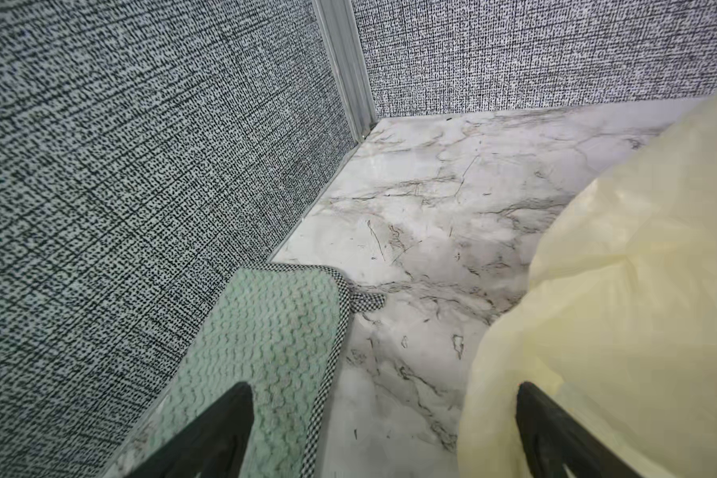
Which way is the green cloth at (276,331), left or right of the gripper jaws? Left.
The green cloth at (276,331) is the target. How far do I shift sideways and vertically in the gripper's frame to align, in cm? Left: 7.7 cm, down: 6.0 cm.
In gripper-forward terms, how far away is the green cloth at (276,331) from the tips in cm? 9.1 cm.
